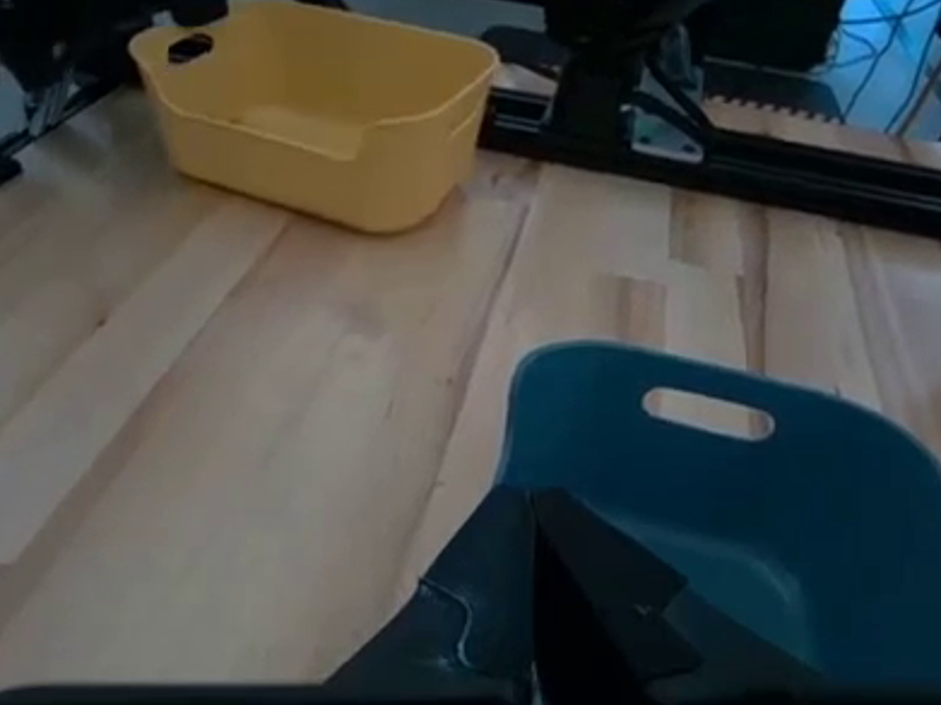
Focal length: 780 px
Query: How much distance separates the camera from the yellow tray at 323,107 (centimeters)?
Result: Roughly 55.3 centimeters
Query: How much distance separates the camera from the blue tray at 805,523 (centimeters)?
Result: Roughly 29.5 centimeters
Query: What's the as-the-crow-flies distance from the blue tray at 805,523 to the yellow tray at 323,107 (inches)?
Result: Roughly 16.6 inches
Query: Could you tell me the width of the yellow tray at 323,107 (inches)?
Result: Roughly 8.0 inches
